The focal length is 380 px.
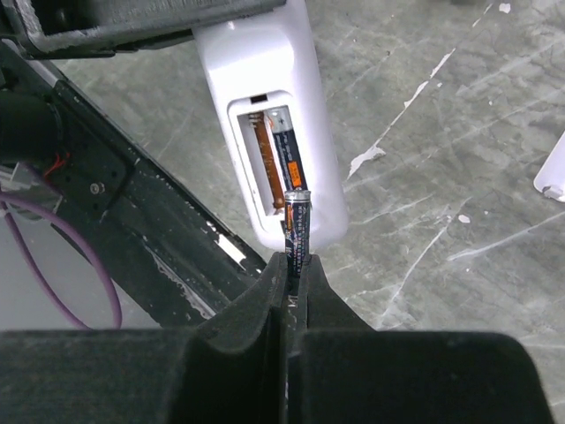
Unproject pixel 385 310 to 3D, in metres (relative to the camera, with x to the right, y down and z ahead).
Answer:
(0.082, 0.078, 0.300)

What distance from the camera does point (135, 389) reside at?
3.1cm

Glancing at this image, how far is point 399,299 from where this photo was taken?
0.964ft

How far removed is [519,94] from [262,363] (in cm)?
26.9

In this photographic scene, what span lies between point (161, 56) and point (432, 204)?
0.256m

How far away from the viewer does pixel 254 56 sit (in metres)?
0.141

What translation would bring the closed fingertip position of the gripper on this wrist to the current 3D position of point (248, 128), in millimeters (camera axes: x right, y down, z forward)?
(-19, -52, 10)

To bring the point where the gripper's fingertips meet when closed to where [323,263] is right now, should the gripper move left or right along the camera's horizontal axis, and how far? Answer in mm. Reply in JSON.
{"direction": "right", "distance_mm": 28}

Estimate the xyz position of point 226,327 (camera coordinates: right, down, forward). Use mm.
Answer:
(-11, 23, 76)

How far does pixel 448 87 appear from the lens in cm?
25.7

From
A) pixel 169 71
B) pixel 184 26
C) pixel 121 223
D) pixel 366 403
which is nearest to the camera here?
pixel 366 403

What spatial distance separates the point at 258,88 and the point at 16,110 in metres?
0.284

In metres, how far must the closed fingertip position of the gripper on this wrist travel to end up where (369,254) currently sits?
0.161

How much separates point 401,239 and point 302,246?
17.1 centimetres

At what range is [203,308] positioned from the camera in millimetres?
357

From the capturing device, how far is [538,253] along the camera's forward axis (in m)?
0.253

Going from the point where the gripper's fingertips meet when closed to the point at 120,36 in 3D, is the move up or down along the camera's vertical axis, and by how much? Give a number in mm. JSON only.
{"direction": "up", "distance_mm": 76}

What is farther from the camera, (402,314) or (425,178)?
(402,314)

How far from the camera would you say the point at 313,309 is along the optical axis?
8.6cm

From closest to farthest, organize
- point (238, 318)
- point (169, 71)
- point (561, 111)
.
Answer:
point (238, 318), point (561, 111), point (169, 71)

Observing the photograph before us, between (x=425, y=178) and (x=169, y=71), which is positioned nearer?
(x=425, y=178)

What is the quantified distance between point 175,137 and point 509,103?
26.6cm

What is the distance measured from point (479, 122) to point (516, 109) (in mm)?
24

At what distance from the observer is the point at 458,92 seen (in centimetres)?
25.5

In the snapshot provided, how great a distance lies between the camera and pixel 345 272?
307mm

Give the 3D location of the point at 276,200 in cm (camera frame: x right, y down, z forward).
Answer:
(-0.2, -0.5, 17.3)

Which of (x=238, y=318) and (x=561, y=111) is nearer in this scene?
(x=238, y=318)
